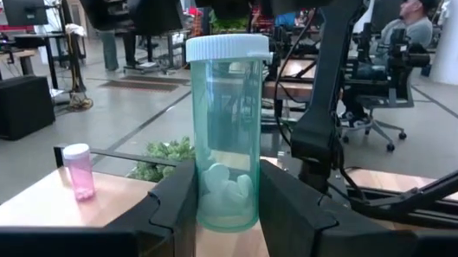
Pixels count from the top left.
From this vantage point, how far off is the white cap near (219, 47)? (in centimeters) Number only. 8.4
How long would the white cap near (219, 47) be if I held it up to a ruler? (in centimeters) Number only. 2.6
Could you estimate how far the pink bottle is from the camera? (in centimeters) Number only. 30.7
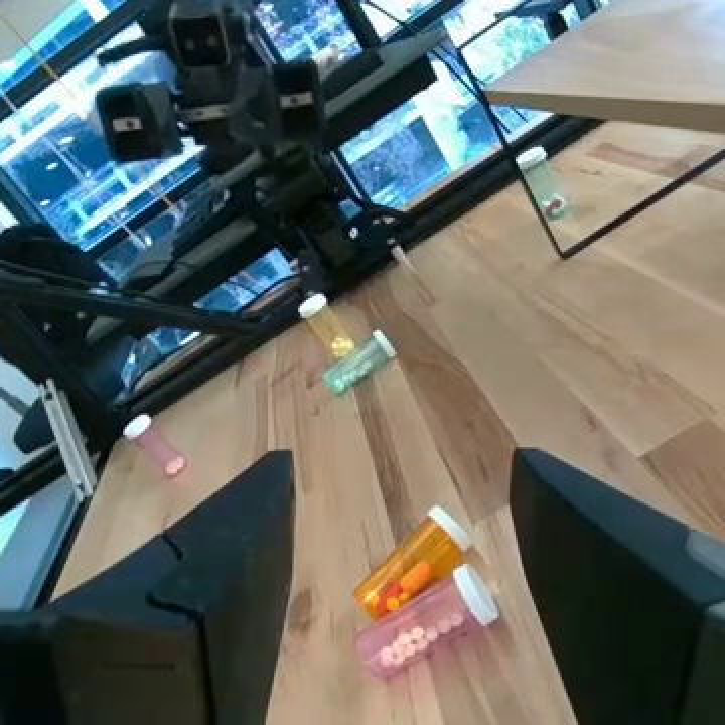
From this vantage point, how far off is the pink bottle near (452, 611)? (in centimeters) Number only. 30.2
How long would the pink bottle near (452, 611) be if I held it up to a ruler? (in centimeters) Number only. 6.8
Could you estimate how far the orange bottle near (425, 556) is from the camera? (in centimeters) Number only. 32.7
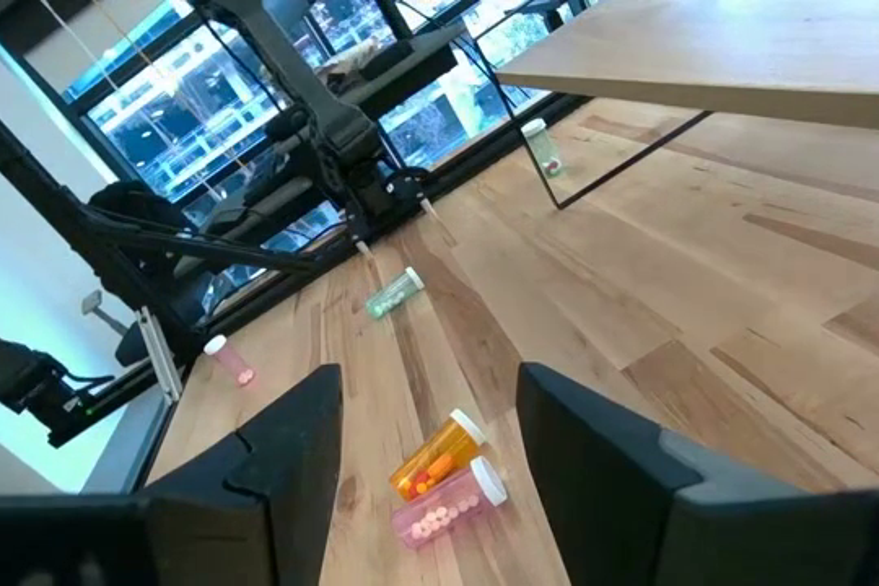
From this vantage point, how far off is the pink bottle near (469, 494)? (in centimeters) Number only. 30.3
